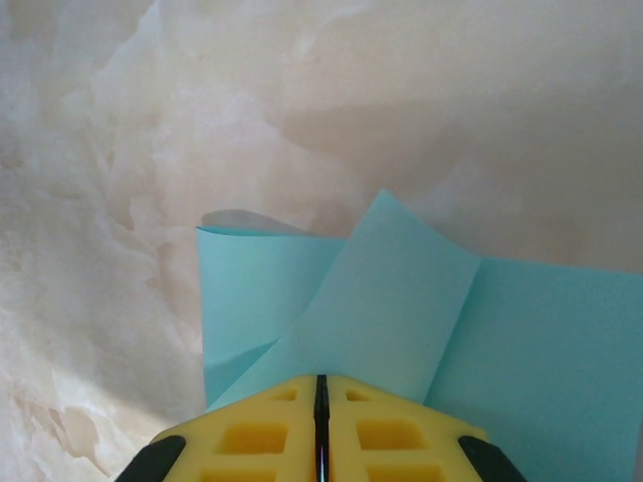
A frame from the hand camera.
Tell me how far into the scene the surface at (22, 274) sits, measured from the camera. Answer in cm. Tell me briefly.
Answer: The surface at (22, 274) lies at roughly 17.0cm from the camera.
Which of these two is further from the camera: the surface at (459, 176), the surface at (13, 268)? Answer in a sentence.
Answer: Of the surface at (459, 176) and the surface at (13, 268), the camera is farther from the surface at (13, 268).
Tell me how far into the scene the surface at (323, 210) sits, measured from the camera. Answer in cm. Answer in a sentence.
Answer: The surface at (323, 210) has a depth from the camera of 8.7cm.
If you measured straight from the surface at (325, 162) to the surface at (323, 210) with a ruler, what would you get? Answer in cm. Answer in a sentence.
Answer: The distance from the surface at (325, 162) to the surface at (323, 210) is 1.0cm.
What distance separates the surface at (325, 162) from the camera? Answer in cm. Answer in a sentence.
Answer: The estimated depth of the surface at (325, 162) from the camera is 8.5cm.
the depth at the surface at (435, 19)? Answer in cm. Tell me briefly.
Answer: The surface at (435, 19) lies at roughly 6.9cm from the camera.
